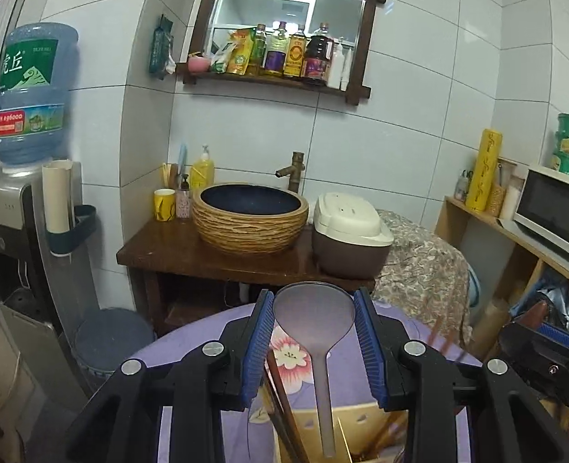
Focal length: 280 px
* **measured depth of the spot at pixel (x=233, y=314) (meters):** 0.571
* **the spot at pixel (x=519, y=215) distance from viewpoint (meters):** 0.798
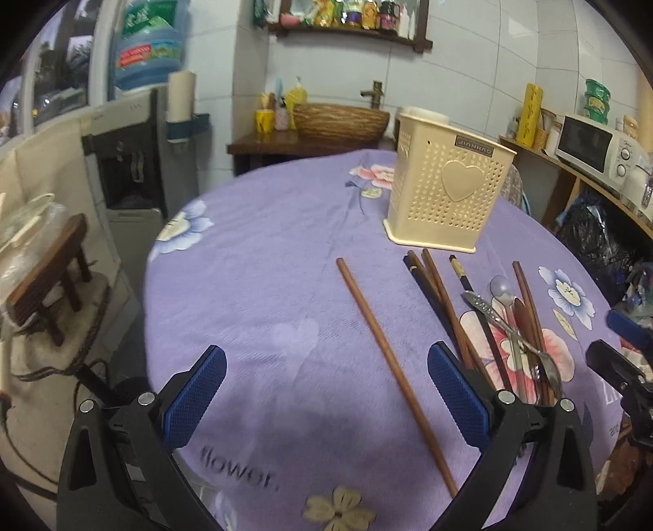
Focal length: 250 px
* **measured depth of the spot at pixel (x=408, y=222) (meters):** 0.286
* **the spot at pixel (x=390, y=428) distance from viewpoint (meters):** 0.134
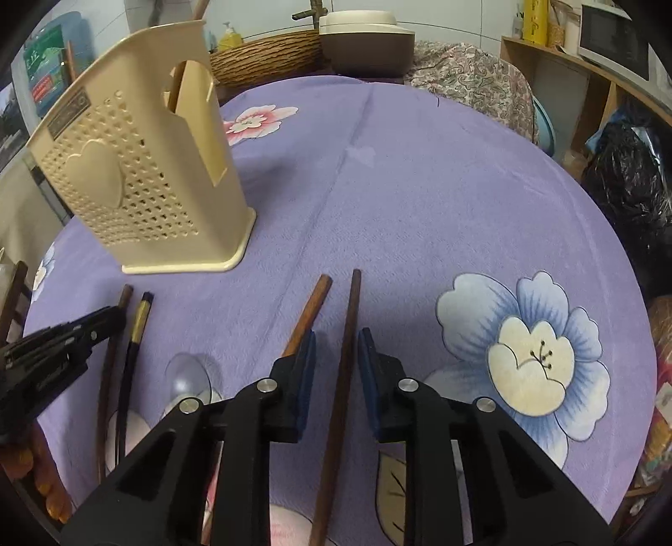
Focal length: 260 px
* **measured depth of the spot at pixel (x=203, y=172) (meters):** 0.118
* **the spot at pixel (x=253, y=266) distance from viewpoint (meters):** 0.165
